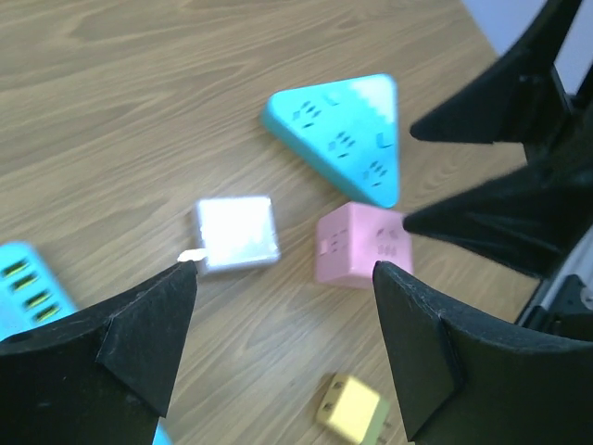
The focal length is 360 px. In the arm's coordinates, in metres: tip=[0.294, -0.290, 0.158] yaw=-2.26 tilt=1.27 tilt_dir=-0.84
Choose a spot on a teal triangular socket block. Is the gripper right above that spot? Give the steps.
Teal triangular socket block: pixel (338, 124)
Where the gripper would land: (211, 309)
Offset right in the image ≈ 0.096 m
Offset up in the image ≈ 0.167 m
Image right, in the arm's axes = (cos(yaw), sin(yaw)) = (cos(-2.26), sin(-2.26)) = (-0.636, -0.772)
Image up, in the arm's axes = (-sin(yaw), cos(yaw)) = (0.772, -0.636)
Move = offset right · image right + offset up · image up = 0.096 · (-0.636, -0.772) + 0.167 · (0.772, -0.636) = (0.068, -0.180) m
Goal = tip + move = (0.294, -0.290) + (0.068, -0.180) = (0.362, -0.470) m
Length of the move = √(0.068² + (-0.180)²) = 0.192 m
Lined up (within 0.02 m)? 0.192 ≥ 0.02, so no
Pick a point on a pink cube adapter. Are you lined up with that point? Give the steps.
Pink cube adapter: pixel (359, 235)
Where the gripper would land: (211, 309)
Offset right in the image ≈ 0.098 m
Offset up in the image ≈ 0.054 m
Image right, in the arm's axes = (cos(yaw), sin(yaw)) = (cos(-2.26), sin(-2.26)) = (-0.636, -0.772)
Image up, in the arm's axes = (-sin(yaw), cos(yaw)) = (0.772, -0.636)
Move = offset right · image right + offset up · image up = 0.098 · (-0.636, -0.772) + 0.054 · (0.772, -0.636) = (-0.021, -0.110) m
Goal = tip + move = (0.294, -0.290) + (-0.021, -0.110) = (0.273, -0.400) m
Length of the move = √((-0.021)² + (-0.110)²) = 0.112 m
Lined up (within 0.02 m)? 0.112 ≥ 0.02, so no
